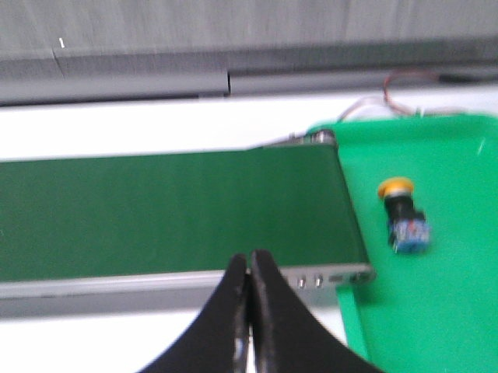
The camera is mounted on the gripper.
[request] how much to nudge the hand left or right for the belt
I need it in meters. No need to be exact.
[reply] 0.07 meters left
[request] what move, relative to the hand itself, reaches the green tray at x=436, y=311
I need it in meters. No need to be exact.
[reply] 0.16 meters right, 0.16 meters down, 0.18 meters forward
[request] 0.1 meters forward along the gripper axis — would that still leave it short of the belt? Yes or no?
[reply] yes
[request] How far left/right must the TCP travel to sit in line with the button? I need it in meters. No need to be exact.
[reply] 0.15 meters right
